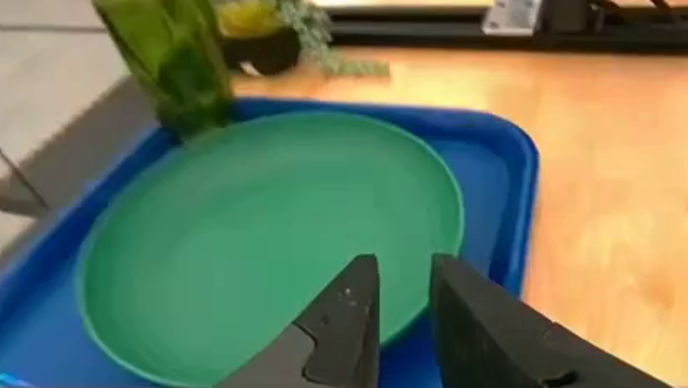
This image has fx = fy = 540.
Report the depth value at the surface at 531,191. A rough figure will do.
About 36 cm

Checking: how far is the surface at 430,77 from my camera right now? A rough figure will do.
About 54 cm

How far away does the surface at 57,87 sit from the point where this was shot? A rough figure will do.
About 267 cm

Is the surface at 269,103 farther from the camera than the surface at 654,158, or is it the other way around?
The surface at 269,103

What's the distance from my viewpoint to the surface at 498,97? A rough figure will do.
About 49 cm

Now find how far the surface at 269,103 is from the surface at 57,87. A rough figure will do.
About 260 cm

